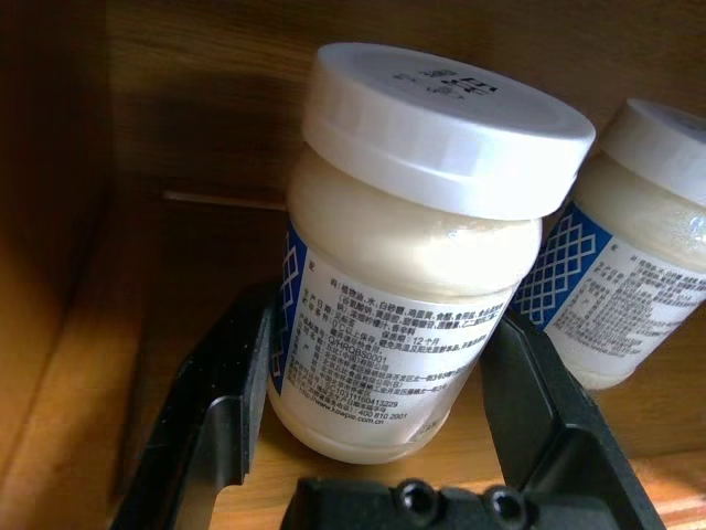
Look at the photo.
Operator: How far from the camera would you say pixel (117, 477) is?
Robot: 9.4 cm
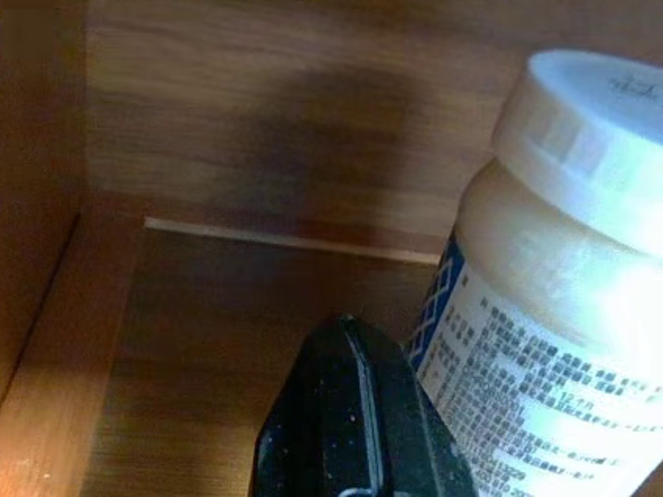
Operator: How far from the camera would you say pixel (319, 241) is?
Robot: 24.0 cm
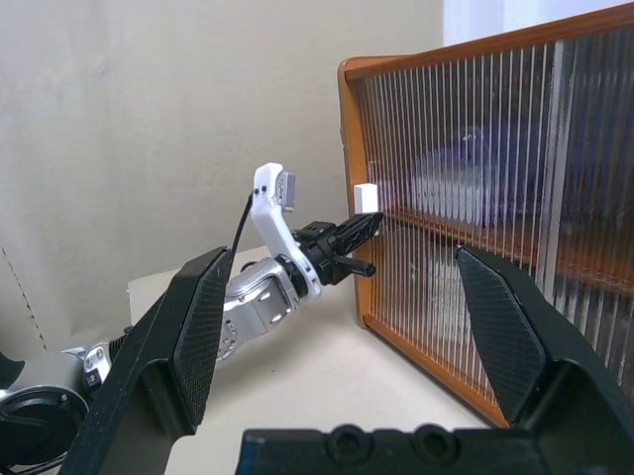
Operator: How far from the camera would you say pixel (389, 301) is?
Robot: 39.8 cm
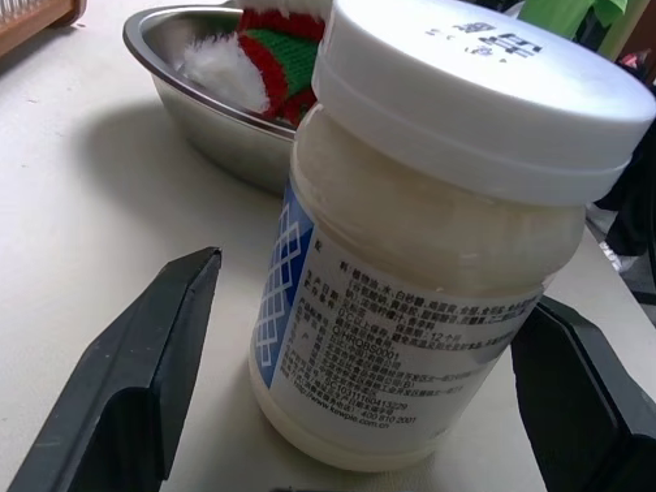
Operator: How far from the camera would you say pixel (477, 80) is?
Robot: 6.7 cm
